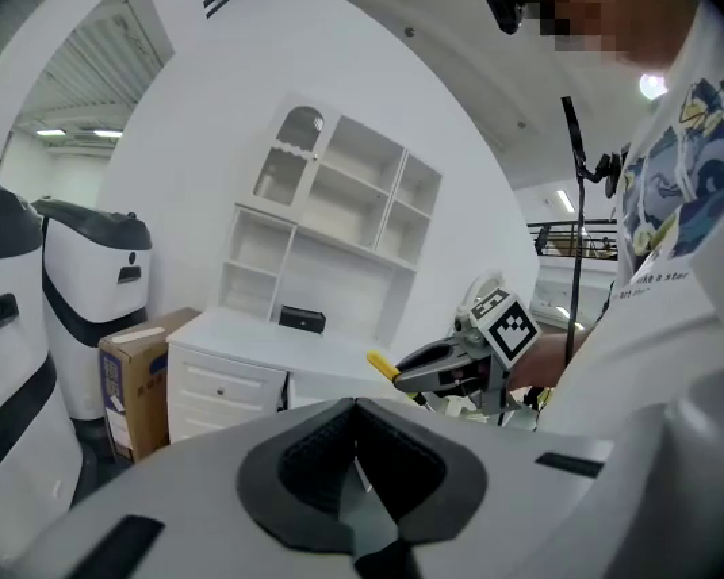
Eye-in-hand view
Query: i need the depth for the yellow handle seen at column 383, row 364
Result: 25.8 centimetres
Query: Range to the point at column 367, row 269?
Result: 124.9 centimetres
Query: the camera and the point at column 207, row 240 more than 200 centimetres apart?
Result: Nope
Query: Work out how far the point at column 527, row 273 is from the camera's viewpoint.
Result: 194.0 centimetres
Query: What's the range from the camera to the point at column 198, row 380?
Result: 49.5 centimetres
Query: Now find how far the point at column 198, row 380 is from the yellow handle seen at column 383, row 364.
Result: 61.4 centimetres
